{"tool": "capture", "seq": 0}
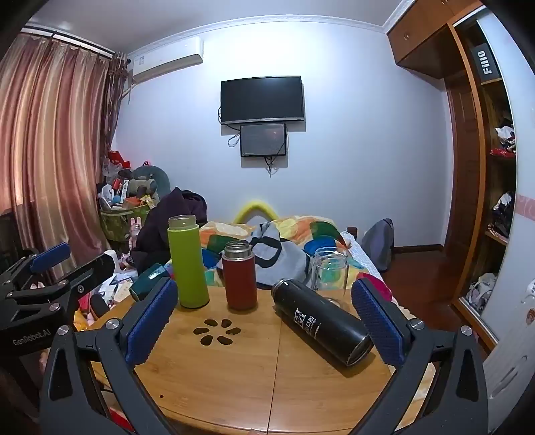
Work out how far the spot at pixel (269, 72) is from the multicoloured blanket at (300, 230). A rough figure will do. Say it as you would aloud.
five feet

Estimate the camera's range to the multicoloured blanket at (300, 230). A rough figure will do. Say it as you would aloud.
three feet

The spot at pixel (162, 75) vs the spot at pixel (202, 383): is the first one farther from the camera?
yep

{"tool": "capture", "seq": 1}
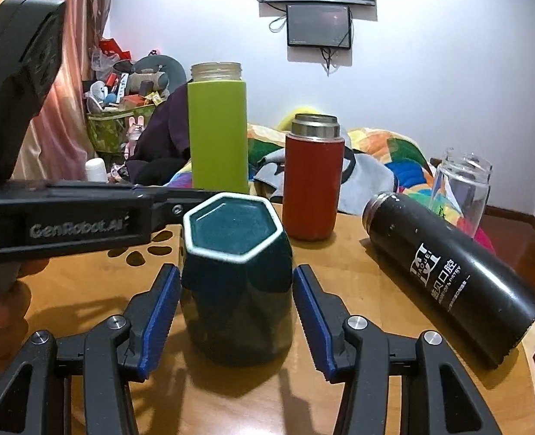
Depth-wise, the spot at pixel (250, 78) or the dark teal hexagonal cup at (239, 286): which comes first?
the dark teal hexagonal cup at (239, 286)

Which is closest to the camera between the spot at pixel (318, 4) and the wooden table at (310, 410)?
the wooden table at (310, 410)

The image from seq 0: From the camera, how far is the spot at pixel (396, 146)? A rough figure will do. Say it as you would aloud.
five feet

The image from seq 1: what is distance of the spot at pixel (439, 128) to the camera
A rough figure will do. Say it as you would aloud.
five feet

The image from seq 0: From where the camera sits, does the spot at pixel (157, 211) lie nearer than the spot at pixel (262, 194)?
yep

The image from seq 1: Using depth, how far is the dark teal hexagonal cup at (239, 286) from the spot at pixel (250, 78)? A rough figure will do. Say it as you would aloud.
six feet

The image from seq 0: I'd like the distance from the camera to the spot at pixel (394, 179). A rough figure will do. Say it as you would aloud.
six feet

